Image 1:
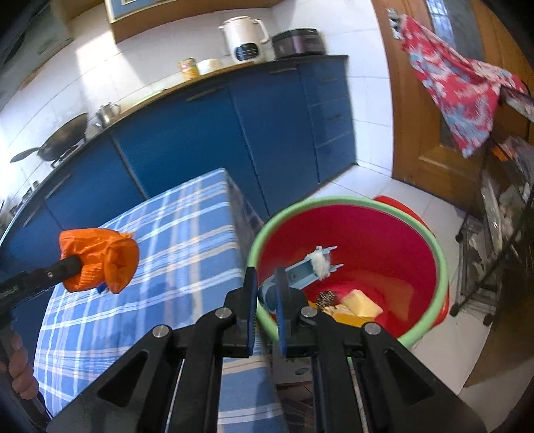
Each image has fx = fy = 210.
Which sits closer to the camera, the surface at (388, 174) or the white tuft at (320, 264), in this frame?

The white tuft at (320, 264) is in front.

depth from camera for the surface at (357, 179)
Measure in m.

Roughly 1.225m.

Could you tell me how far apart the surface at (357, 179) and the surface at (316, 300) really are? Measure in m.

It comes to 1.051m.

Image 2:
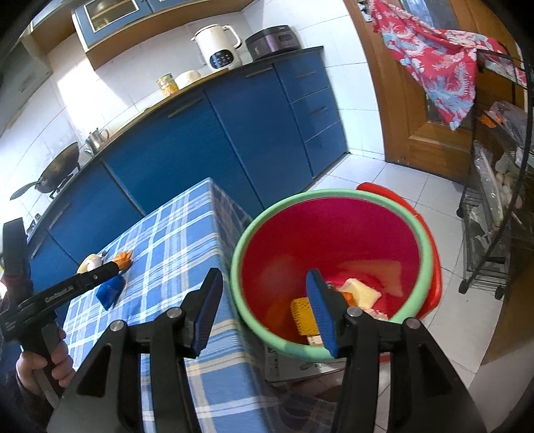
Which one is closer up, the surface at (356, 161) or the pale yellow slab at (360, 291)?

That would be the pale yellow slab at (360, 291).

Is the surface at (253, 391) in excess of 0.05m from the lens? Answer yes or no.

yes

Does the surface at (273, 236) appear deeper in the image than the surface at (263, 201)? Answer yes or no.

no

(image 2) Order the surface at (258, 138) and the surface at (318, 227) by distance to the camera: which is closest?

It's the surface at (318, 227).

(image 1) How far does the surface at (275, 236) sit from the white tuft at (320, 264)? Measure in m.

The distance is about 0.146m.

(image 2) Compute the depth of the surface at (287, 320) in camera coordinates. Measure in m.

Its depth is about 0.368m.

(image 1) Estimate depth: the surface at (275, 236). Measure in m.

Around 0.288m.

